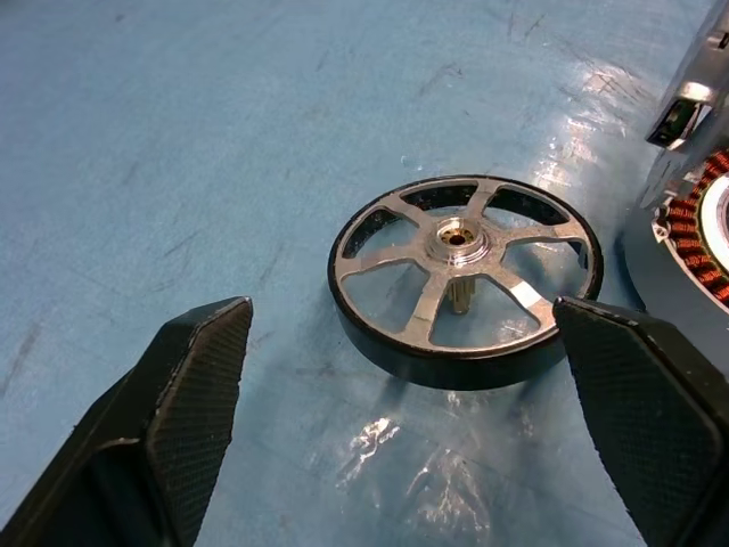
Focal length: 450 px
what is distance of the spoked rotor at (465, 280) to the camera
Around 13.0 cm.

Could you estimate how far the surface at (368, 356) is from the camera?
The surface at (368, 356) sits about 13.1 cm away.

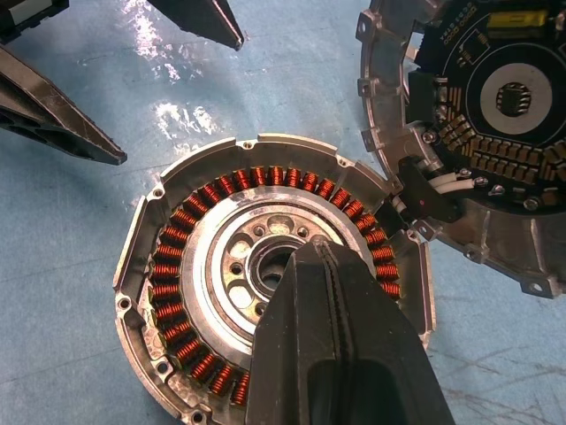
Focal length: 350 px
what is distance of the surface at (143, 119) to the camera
Around 15.6 cm.

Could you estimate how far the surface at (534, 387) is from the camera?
The surface at (534, 387) sits about 13.2 cm away.

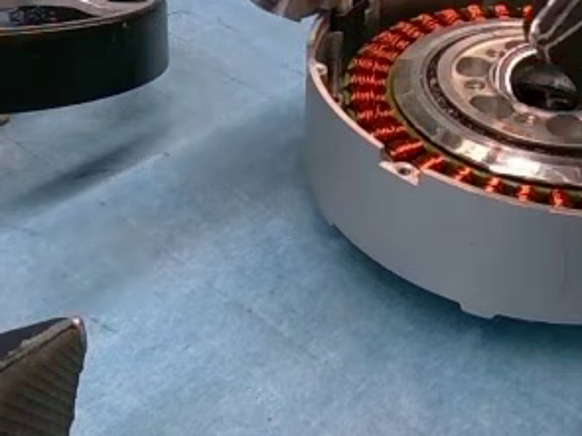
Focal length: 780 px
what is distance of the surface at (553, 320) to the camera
Around 12.5 cm.

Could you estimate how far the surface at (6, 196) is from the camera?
The surface at (6, 196) sits about 16.0 cm away.

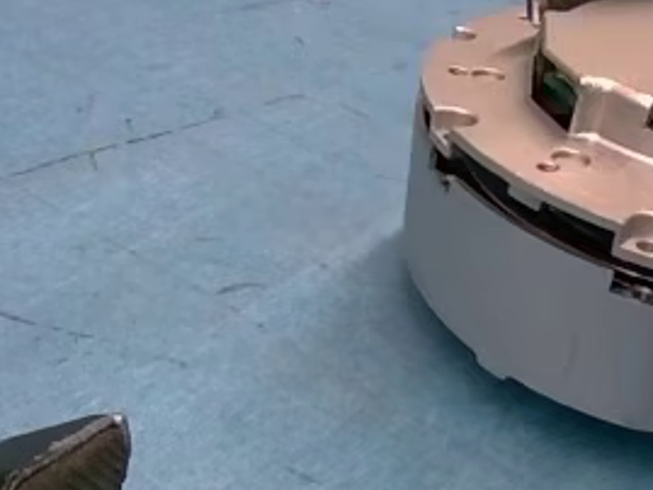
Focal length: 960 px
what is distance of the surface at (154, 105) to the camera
Around 22.0 cm.

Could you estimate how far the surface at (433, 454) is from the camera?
The surface at (433, 454) sits about 13.3 cm away.

